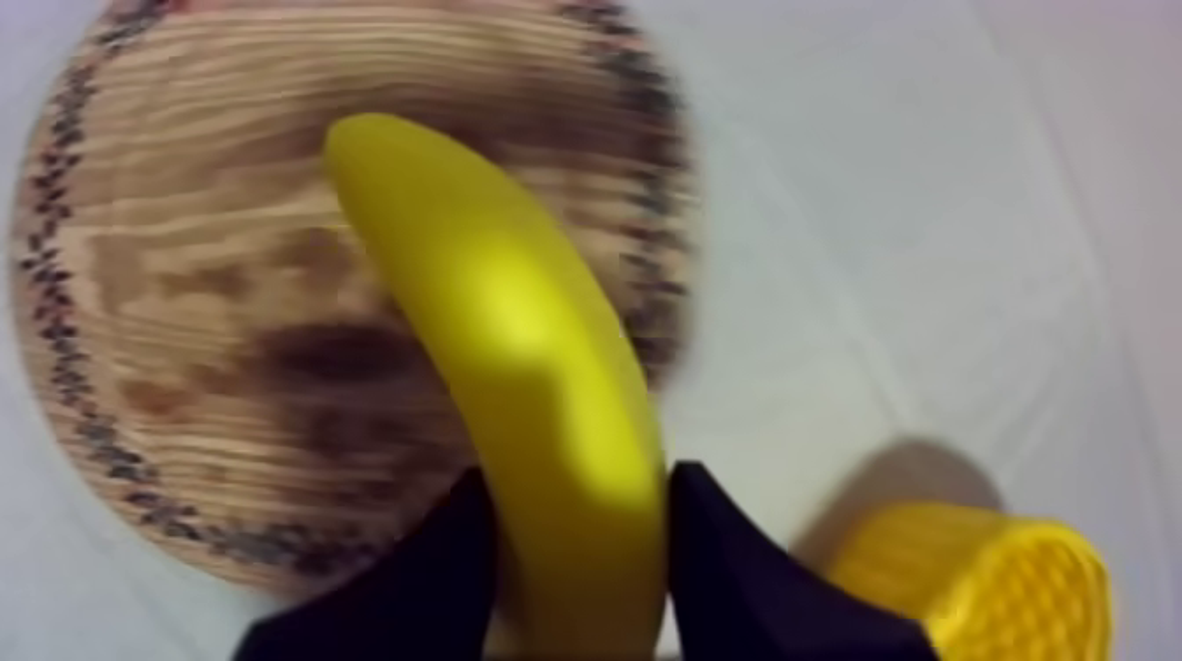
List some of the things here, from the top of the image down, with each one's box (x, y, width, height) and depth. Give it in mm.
1. round wooden placemat: [12, 0, 681, 592], 243 mm
2. yellow plastic cup: [825, 503, 287, 158], 333 mm

